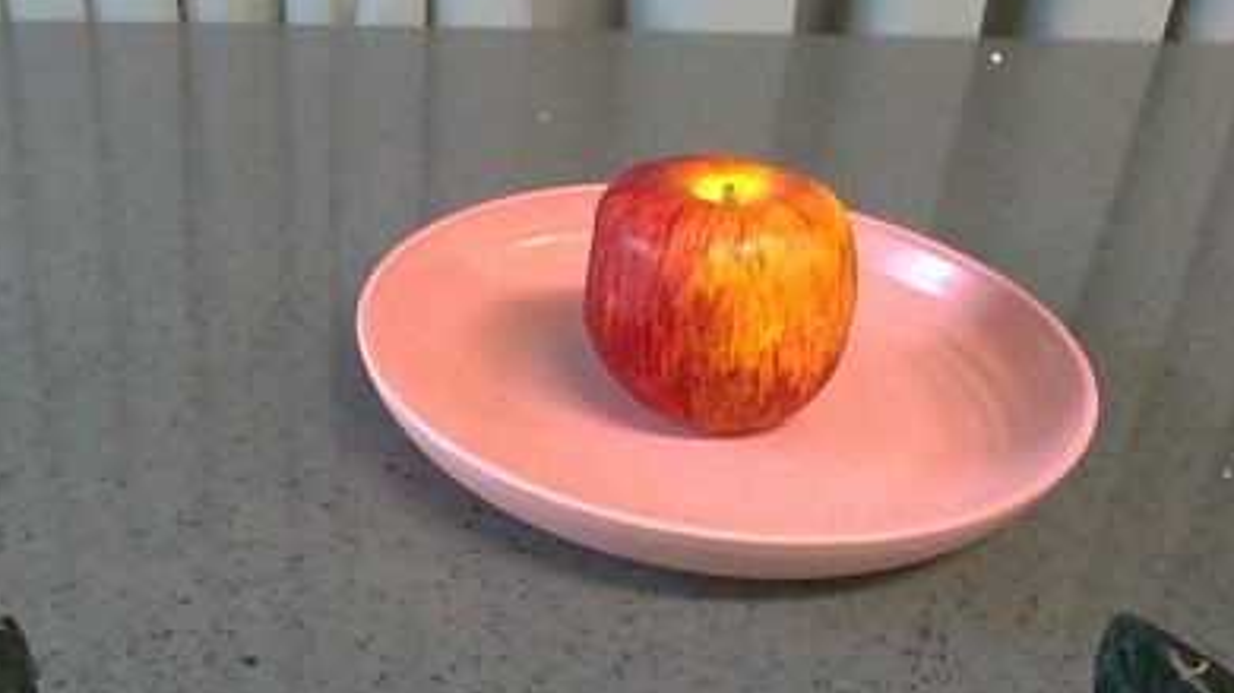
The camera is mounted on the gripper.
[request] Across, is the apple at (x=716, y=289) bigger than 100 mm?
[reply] No
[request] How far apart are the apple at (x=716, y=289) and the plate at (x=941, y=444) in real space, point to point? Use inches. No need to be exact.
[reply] 3
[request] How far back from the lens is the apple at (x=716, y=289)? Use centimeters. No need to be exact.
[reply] 29
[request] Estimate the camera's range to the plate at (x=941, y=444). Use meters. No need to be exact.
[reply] 0.33
